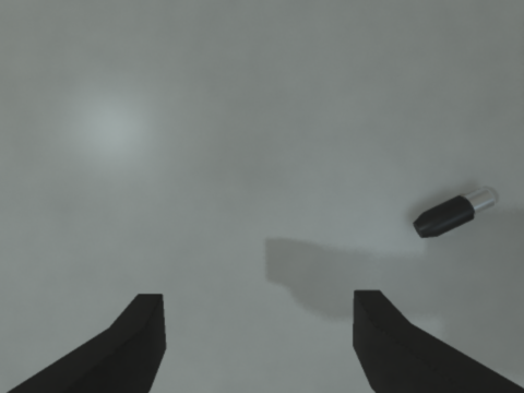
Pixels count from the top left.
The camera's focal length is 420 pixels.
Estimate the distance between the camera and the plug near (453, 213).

21.9 cm.

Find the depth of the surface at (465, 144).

Roughly 22.7 cm from the viewpoint.

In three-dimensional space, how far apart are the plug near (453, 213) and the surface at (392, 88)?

Somewhere around 7.1 cm.

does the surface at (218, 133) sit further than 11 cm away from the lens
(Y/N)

Y.

